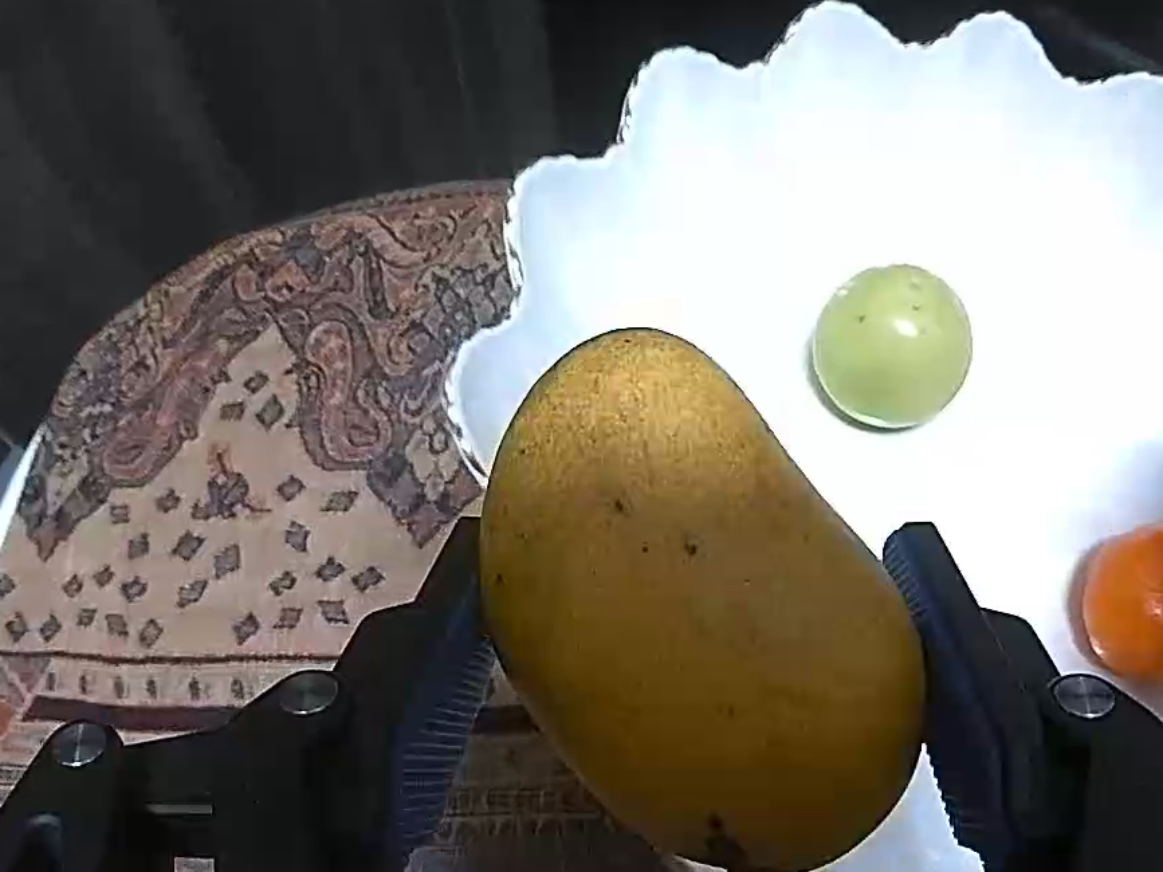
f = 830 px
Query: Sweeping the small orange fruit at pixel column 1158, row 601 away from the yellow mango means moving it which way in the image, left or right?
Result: right
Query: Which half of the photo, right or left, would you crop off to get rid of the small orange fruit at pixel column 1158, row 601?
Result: right
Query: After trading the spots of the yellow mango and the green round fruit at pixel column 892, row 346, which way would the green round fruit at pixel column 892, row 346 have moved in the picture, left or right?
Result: left
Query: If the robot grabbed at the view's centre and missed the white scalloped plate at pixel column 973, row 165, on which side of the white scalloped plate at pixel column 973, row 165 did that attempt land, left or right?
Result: left
